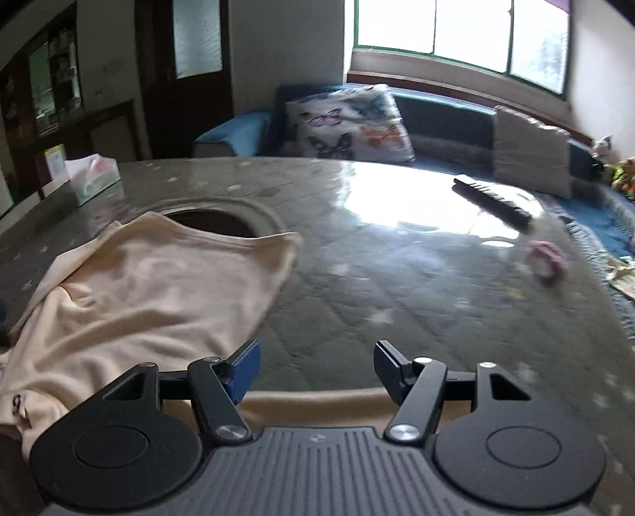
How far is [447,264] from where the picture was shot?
12.20 inches

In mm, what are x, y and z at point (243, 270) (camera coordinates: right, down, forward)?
(-76, -5, 297)

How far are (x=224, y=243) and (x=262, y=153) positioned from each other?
4.364ft

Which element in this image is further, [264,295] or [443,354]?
[264,295]

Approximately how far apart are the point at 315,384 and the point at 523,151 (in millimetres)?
1862

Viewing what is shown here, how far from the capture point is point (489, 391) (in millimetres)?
66

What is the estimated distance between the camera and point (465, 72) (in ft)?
5.69

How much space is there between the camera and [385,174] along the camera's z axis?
0.50 m

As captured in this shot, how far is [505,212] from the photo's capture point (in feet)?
1.34

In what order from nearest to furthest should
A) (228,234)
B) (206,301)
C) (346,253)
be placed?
(206,301)
(346,253)
(228,234)

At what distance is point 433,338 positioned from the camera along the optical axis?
234 millimetres

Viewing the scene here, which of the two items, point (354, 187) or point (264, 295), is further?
point (354, 187)

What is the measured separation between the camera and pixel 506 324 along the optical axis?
0.24 meters

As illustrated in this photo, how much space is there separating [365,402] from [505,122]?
1.86 meters

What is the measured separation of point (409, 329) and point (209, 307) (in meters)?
0.18

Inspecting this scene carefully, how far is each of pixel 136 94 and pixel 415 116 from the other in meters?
2.15

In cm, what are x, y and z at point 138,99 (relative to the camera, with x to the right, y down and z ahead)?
(-146.8, -144.8, 176.7)

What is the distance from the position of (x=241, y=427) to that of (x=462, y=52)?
283.1cm

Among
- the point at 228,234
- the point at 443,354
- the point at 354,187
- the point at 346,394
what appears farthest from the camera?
the point at 354,187

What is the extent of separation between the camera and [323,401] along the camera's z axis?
0.19 metres

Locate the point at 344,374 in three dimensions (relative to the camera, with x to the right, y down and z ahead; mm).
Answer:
(20, 74, 210)

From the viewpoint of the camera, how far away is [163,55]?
5.576ft

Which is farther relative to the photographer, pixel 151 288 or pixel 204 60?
pixel 204 60
